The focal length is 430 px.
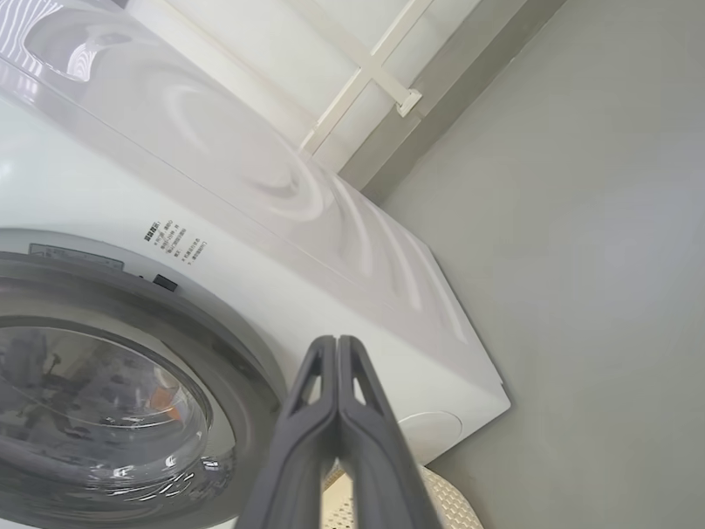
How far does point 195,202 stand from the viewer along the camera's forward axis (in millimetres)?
375

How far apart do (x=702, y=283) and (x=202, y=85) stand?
71.5 cm

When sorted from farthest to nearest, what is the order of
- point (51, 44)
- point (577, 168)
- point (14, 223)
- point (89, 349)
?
point (577, 168), point (89, 349), point (51, 44), point (14, 223)

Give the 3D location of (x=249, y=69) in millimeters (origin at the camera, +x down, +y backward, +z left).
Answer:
(-526, -1205, 286)

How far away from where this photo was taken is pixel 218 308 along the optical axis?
411 mm

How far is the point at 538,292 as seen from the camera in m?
0.670

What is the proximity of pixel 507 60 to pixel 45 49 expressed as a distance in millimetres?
1029

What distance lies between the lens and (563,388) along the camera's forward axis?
0.551m

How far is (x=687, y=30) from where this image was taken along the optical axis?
732mm

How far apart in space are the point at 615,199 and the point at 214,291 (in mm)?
587

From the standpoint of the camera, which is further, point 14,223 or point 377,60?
point 377,60

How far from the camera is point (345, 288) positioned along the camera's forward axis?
470 millimetres

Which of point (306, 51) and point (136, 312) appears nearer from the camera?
point (136, 312)

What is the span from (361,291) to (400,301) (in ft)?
0.295

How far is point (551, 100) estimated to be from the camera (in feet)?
2.993

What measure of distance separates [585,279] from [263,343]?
1.512ft

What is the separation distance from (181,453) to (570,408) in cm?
50.8

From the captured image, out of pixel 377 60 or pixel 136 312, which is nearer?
pixel 136 312

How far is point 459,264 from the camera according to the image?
85.1 centimetres

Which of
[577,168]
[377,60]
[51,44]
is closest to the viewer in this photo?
[51,44]

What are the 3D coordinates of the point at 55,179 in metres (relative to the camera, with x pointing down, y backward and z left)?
(-0.068, -0.330, 0.236)

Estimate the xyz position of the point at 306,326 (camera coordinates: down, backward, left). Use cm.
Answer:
(6.4, -44.0, 5.0)

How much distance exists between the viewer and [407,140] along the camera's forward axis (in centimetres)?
118.7
